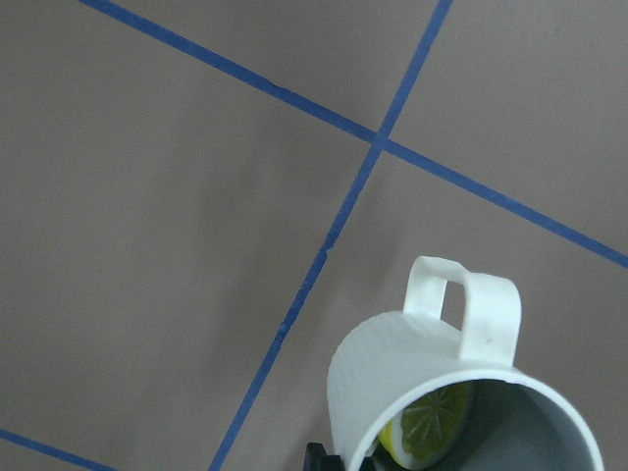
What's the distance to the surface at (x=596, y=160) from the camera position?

approximately 38.5 centimeters

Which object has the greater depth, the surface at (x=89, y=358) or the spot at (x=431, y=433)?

the surface at (x=89, y=358)

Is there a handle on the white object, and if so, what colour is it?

Yes, a white handle

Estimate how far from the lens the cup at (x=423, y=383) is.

approximately 14.7 centimeters

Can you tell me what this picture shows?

A white mug with a yellow and green object inside it is seen close up above a grey-brown tiled surface with blue lines.

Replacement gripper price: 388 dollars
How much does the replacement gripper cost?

388 dollars

